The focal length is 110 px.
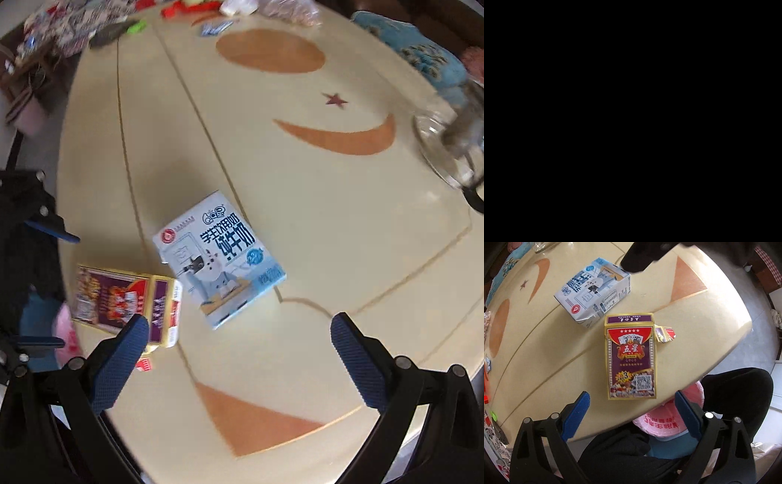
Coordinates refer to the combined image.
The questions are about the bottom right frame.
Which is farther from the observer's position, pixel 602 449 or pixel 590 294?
pixel 602 449

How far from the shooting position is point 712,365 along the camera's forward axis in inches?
5.90

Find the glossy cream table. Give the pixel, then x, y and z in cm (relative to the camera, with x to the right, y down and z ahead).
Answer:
[539, 357], at (-14.7, -0.6, 13.6)

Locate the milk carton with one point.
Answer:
(594, 290)

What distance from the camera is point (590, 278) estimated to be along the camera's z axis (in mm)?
94

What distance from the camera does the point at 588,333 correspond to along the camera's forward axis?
139 mm

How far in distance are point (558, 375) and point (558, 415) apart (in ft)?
0.30

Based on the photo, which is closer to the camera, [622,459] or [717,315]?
[717,315]

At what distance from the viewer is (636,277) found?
140 millimetres

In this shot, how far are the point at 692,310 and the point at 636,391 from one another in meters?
0.14

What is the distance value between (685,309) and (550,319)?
0.21 m

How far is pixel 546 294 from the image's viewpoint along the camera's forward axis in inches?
5.23

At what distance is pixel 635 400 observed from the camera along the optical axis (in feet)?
0.47

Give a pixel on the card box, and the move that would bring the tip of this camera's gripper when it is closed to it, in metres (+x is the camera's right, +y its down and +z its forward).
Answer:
[630,357], offset (-0.002, -0.039, -0.012)

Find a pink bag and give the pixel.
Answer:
(662, 420)

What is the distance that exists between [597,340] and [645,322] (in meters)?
0.06

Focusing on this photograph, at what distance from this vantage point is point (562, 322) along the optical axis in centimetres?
13.7

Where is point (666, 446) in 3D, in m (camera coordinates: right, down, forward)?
(0.144, 0.361, 0.378)

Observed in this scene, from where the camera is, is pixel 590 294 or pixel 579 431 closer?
pixel 590 294

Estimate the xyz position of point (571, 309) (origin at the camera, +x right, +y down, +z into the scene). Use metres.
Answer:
(-0.065, -0.056, 0.099)

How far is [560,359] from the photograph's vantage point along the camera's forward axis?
0.453 feet
